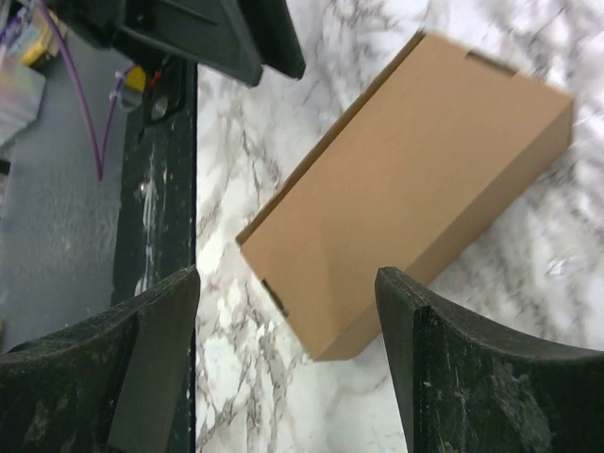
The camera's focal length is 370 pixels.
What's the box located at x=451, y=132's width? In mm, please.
108 mm
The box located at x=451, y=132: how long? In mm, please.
176 mm
